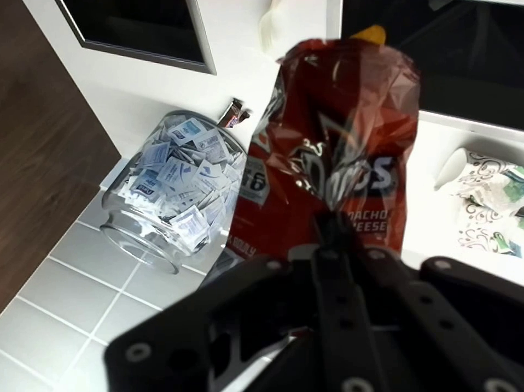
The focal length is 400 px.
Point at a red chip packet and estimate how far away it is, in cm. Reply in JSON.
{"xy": [333, 138], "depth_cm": 15.3}
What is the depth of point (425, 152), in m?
0.571
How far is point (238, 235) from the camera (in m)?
0.183
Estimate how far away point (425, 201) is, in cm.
65.5
